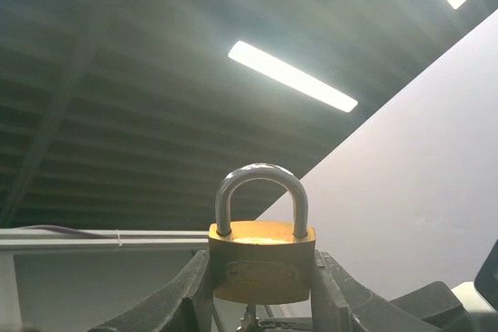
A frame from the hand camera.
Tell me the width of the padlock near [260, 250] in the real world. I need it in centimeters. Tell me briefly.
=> Just about 3.7cm.
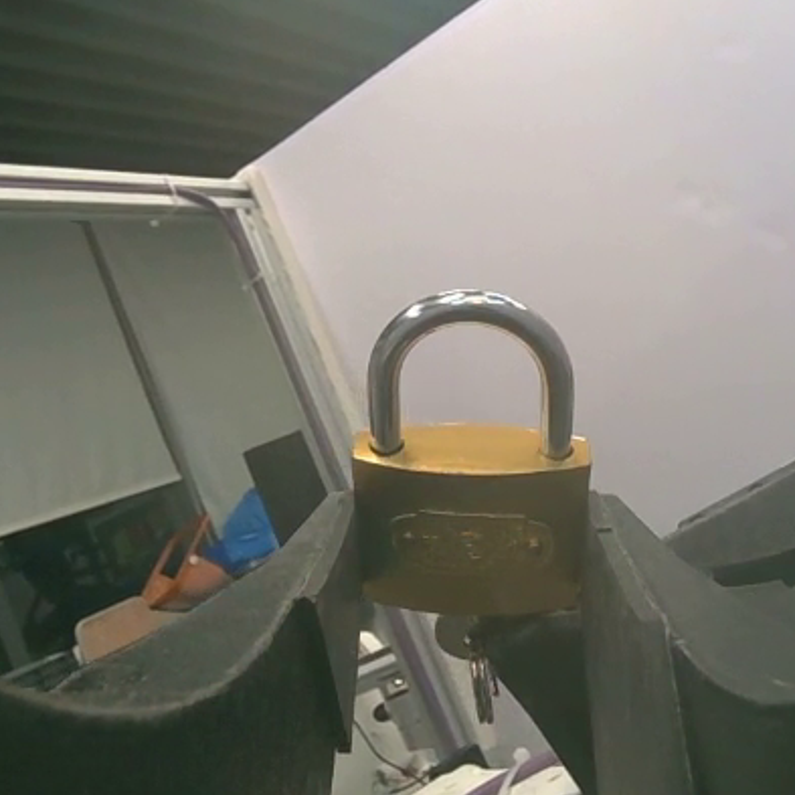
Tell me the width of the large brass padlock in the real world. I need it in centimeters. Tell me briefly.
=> Just about 3.7cm.
